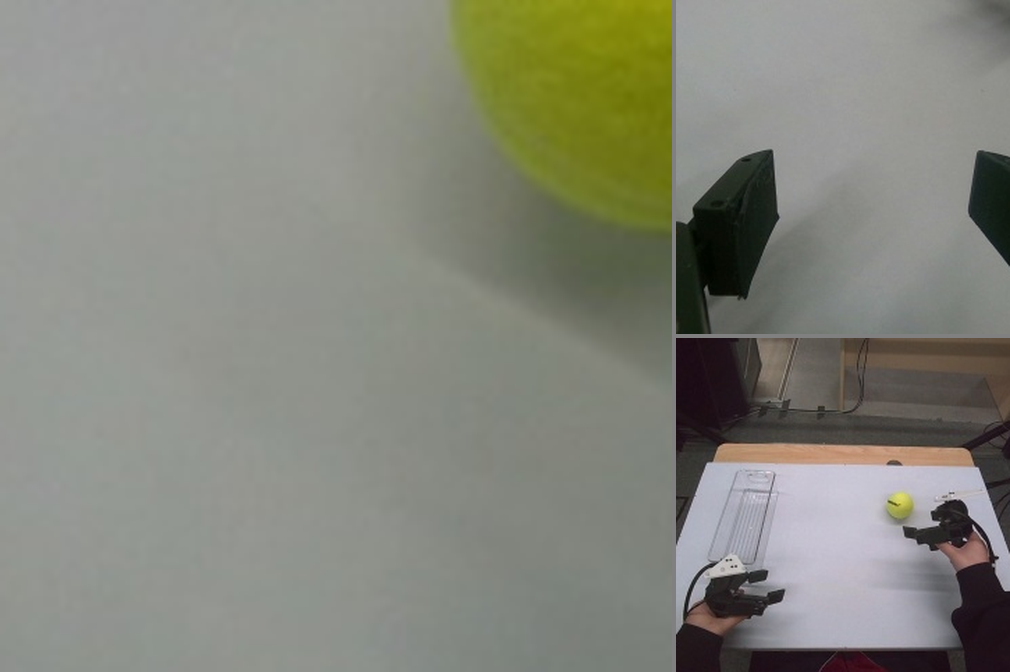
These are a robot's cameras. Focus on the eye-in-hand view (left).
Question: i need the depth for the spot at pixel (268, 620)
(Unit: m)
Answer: The camera sees the spot at pixel (268, 620) at a depth of 0.175 m.

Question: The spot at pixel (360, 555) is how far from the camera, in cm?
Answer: From where the picture was taken, the spot at pixel (360, 555) is about 17.6 cm away.

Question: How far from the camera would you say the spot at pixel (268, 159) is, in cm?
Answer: In this image, the depth of the spot at pixel (268, 159) is roughly 21.2 cm.

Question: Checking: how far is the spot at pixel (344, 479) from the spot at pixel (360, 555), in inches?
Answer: The actual distance between the spot at pixel (344, 479) and the spot at pixel (360, 555) is close to 0.5 in.

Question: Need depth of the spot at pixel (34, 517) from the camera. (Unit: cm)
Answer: From where the picture was taken, the spot at pixel (34, 517) is about 19.0 cm away.

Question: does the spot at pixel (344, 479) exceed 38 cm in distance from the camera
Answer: no

